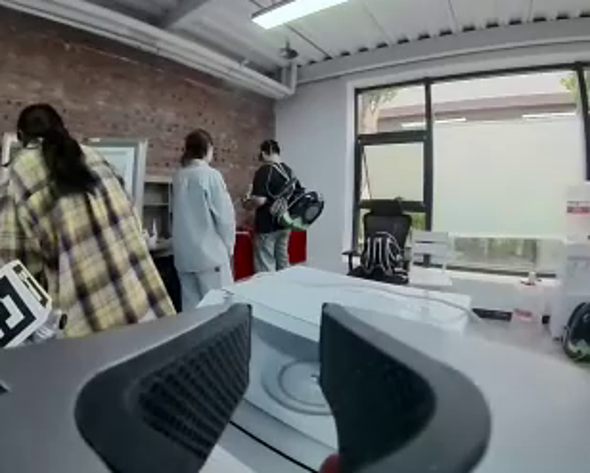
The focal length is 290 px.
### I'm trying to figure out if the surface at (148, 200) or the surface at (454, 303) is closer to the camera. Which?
the surface at (454, 303)

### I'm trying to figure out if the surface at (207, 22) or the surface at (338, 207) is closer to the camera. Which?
the surface at (207, 22)

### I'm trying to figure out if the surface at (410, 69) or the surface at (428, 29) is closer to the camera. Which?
the surface at (428, 29)

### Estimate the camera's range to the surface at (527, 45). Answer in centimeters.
202 cm

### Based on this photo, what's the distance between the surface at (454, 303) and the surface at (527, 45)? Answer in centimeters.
321 cm

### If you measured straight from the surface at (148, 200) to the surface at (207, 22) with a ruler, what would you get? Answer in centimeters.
191 cm

